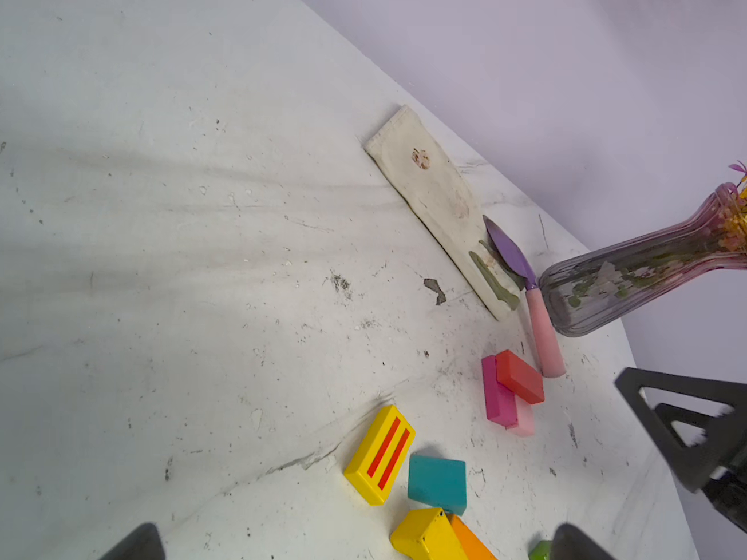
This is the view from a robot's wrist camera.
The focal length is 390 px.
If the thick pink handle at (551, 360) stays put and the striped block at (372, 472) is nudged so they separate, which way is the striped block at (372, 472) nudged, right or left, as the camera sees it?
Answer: left
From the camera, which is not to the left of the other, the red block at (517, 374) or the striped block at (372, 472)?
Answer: the red block
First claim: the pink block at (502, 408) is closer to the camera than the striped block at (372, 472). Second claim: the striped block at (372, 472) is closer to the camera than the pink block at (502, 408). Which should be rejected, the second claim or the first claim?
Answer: the first claim
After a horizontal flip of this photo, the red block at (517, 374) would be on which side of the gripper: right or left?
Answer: left
